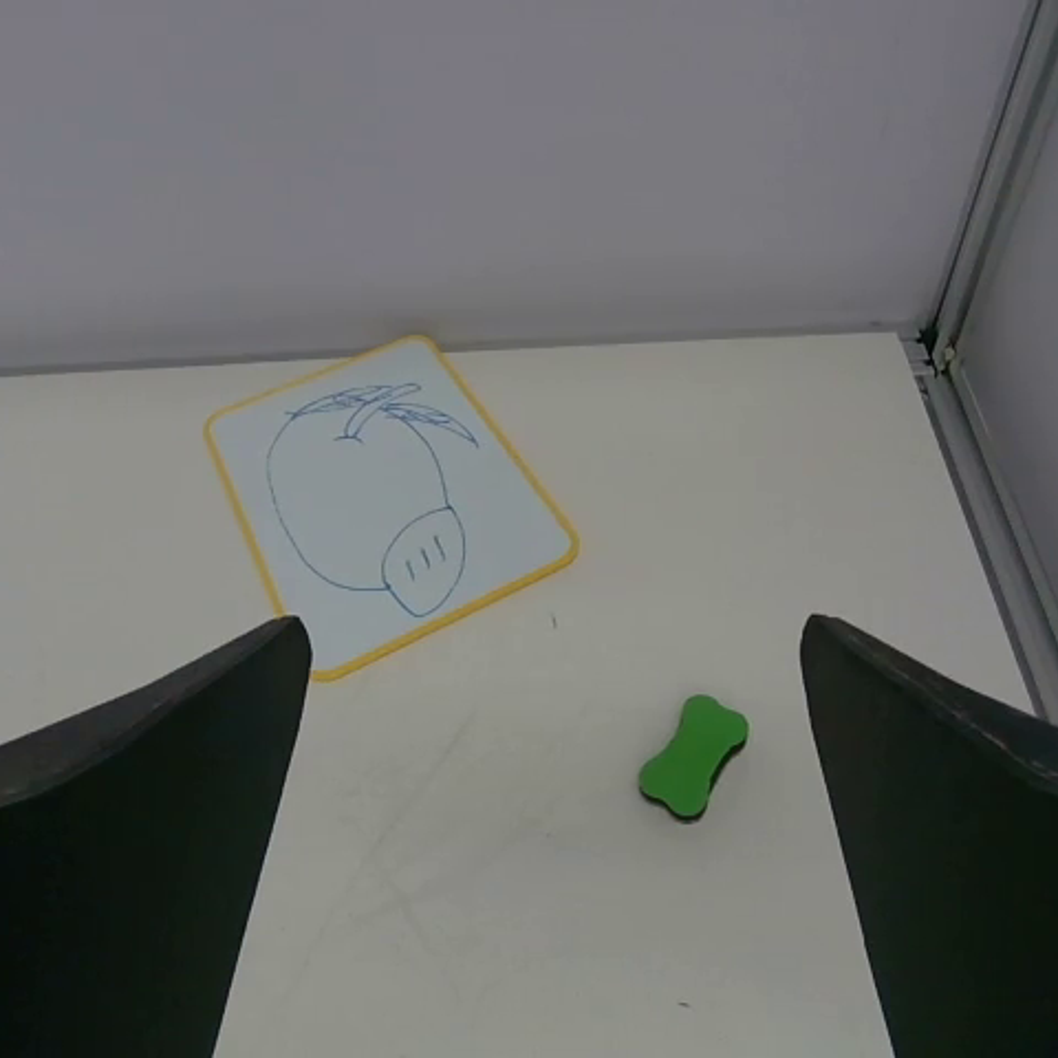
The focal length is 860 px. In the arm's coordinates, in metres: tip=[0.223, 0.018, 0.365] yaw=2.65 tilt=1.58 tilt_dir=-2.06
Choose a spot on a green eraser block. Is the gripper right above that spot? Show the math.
Green eraser block: at (679, 776)
Where the gripper would land: (610, 1035)
Offset right in the picture ≈ 0.044 m
Offset up in the picture ≈ 0.127 m
Picture right, in the arm's axes = (cos(yaw), sin(yaw)) = (cos(2.65), sin(2.65)) = (-0.882, 0.472)
Picture up, in the arm's axes = (-sin(yaw), cos(yaw)) = (-0.472, -0.882)
Move = offset right × picture right + offset up × picture up = 0.044 × (-0.882, 0.472) + 0.127 × (-0.472, -0.882) = (-0.099, -0.091) m
Target = tip + move = (0.223, 0.018) + (-0.099, -0.091) = (0.124, -0.073) m
Distance to move = √((-0.099)² + (-0.091)²) = 0.134 m
Lined up (within 0.02 m)? 0.134 ≥ 0.02, so no
